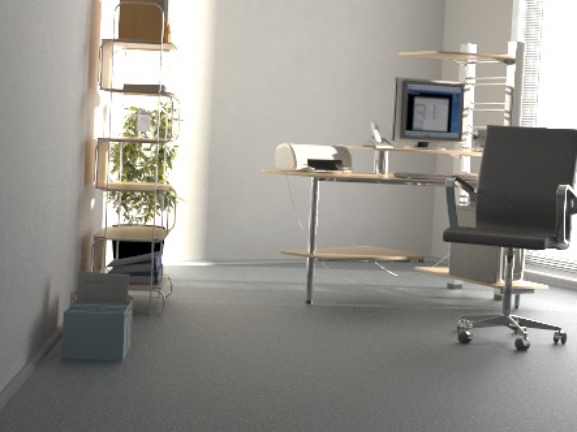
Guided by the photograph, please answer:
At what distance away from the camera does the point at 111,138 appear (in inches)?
228

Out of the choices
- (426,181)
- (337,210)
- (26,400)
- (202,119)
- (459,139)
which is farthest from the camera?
(337,210)

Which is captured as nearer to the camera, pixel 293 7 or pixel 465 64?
pixel 465 64

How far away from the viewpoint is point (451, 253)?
700cm

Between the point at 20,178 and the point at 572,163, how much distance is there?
2.81 metres

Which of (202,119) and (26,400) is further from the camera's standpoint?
(202,119)

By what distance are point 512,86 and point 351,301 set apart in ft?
5.31

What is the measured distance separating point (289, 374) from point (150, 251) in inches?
107

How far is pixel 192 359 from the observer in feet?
15.8

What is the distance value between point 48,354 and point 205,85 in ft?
11.4

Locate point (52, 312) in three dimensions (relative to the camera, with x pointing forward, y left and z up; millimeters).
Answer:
(5075, 1026, -422)

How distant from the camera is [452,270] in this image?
6.99 metres

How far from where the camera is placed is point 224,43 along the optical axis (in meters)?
7.97

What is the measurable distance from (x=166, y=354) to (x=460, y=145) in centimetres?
307

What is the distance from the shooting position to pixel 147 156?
777cm

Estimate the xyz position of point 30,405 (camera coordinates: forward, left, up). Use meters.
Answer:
(3.95, 0.87, -0.64)

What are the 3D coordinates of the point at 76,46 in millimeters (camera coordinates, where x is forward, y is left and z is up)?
(5377, 985, 790)

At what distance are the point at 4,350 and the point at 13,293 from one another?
0.22m

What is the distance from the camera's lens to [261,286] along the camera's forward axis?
7063 mm

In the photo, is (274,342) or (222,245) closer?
(274,342)

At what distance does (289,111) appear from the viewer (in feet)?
27.1

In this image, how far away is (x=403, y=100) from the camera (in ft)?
22.3

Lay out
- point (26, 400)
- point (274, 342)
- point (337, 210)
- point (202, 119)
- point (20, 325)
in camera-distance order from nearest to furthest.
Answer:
point (26, 400), point (20, 325), point (274, 342), point (202, 119), point (337, 210)
